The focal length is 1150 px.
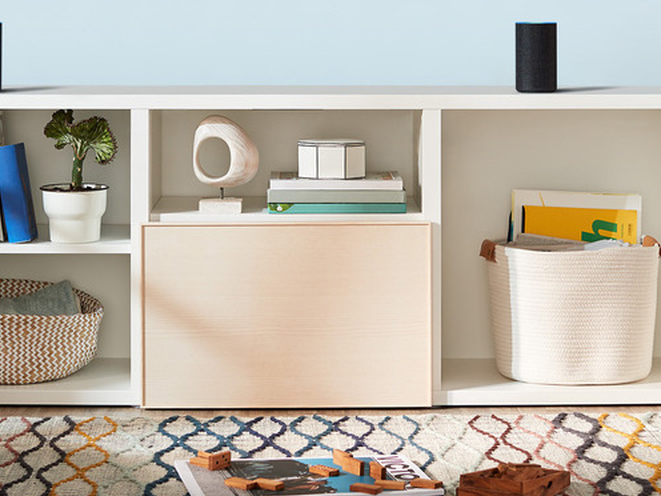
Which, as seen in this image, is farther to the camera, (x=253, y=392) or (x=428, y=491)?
(x=253, y=392)

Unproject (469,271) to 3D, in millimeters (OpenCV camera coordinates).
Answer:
(318, 53, 2644)

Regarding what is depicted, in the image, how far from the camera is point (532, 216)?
8.41ft

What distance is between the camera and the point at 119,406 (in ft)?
7.71

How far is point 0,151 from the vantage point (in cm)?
231

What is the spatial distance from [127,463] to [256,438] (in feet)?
0.88

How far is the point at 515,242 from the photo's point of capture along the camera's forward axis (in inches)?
101

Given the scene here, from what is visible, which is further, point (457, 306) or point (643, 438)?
point (457, 306)

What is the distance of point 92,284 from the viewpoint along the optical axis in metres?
2.62

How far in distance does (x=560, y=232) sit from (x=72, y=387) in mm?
1102

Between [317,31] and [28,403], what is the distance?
40.7 inches

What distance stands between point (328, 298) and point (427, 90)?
503 millimetres

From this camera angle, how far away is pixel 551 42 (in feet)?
7.68

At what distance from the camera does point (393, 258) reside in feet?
7.54

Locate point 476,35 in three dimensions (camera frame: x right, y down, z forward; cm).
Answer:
(33, -48, 261)

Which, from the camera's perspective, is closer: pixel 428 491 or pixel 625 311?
pixel 428 491

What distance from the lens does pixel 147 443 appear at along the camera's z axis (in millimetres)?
2107

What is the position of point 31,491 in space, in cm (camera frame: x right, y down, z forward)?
(-48, 39, 185)

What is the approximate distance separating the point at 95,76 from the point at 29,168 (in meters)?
0.26

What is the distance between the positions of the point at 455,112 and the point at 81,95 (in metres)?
0.84

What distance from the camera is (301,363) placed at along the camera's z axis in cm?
231
